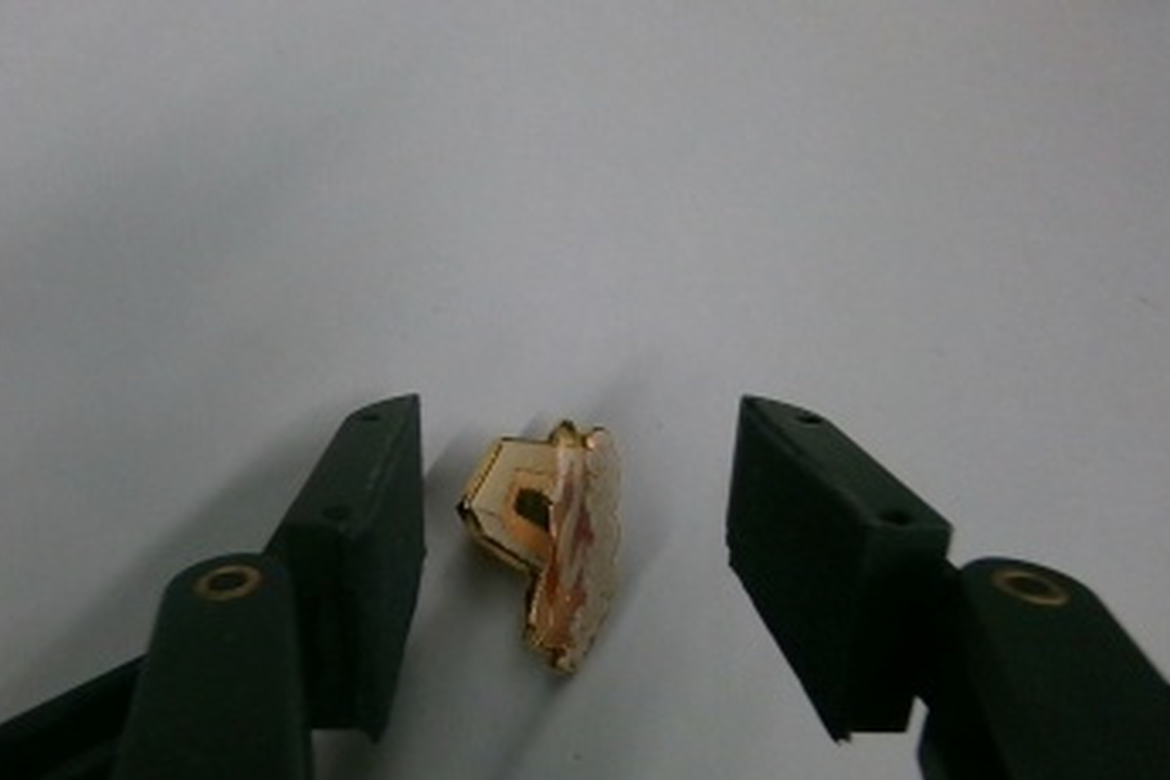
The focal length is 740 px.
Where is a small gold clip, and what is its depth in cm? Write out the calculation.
Location: (557, 540)
Endpoints: (539, 439), (539, 649)
Size in pixels = 649 − 439 = 210 px
Physical size ≈ 3.2 cm
Distance = focal length × physical size ÷ size in pixels = 740 × 3.2 ÷ 210 = 11.3 cm
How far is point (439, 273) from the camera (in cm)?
13.4
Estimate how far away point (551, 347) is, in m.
0.14
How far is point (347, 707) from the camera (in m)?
0.07
